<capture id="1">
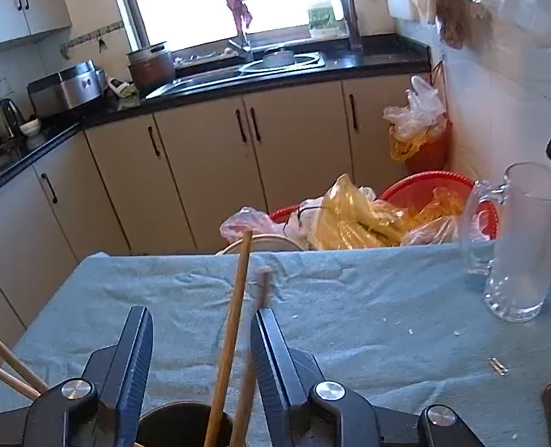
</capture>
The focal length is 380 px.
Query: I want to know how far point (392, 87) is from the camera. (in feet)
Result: 4.0ft
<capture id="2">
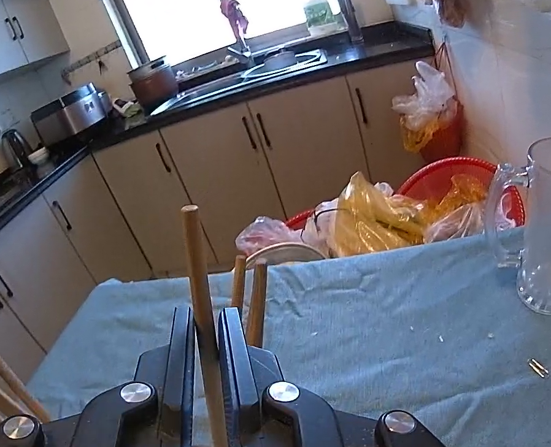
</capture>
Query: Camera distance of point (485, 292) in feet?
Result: 1.2ft
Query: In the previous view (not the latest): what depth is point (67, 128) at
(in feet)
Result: 4.4ft
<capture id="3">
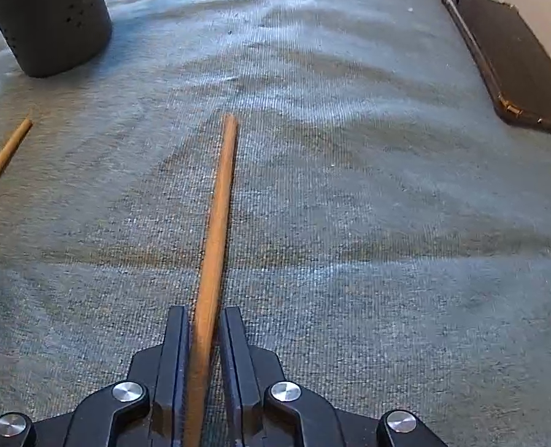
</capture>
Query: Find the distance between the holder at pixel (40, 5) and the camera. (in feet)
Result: 0.5ft
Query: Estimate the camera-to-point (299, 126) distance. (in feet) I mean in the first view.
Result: 4.4ft
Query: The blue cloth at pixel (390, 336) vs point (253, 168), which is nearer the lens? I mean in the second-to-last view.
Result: The blue cloth at pixel (390, 336)
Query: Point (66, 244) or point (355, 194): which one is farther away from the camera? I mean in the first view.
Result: Point (66, 244)
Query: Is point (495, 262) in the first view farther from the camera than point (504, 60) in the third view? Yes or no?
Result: Yes
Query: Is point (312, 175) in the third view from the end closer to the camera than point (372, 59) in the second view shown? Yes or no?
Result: No
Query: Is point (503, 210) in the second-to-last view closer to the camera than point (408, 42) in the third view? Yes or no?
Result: No
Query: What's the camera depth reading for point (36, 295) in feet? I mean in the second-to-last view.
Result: 3.4ft
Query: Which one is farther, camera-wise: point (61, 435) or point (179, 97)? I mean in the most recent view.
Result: Point (179, 97)
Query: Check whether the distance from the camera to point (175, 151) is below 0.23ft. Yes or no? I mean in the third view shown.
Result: No
